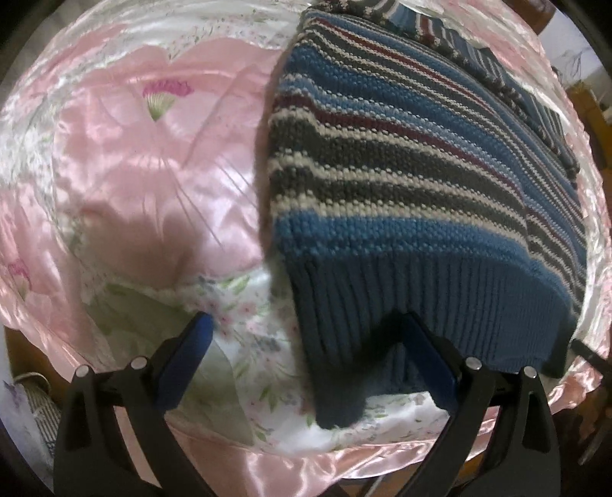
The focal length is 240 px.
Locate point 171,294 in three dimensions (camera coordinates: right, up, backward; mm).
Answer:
(-63, -20, -96)

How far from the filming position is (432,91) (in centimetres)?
14.4

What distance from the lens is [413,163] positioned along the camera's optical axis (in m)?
0.121

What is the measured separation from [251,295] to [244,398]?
51 millimetres

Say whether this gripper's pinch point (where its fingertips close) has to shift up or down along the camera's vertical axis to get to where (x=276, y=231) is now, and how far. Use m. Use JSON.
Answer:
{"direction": "up", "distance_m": 0.044}

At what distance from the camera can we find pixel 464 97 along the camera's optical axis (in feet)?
0.508

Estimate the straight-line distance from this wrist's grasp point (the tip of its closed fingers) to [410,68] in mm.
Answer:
215

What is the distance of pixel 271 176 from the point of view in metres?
0.102

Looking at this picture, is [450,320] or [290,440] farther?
[450,320]

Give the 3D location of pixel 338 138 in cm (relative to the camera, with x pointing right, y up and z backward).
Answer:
(1.6, 6.0, -11.4)

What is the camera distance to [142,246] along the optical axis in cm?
9.2

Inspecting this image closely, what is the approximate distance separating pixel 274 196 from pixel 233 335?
65mm

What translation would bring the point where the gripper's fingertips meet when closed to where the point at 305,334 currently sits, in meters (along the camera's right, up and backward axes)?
(-0.001, -0.002, 0.031)

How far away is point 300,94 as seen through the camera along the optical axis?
10.5 cm

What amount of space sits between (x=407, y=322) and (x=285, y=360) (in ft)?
0.198

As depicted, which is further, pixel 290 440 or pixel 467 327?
pixel 467 327

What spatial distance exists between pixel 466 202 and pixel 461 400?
12.0cm

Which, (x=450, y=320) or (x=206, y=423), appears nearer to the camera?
(x=206, y=423)

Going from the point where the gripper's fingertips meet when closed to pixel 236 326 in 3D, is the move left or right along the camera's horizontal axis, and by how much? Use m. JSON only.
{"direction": "left", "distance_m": 0.032}

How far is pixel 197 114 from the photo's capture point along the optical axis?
102mm

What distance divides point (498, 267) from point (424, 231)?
77mm

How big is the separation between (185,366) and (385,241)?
0.347 feet

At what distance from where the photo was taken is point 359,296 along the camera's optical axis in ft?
0.352

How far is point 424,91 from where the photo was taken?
14.0 centimetres

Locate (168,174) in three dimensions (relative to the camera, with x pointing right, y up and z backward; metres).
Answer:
(-0.068, 0.038, -0.097)
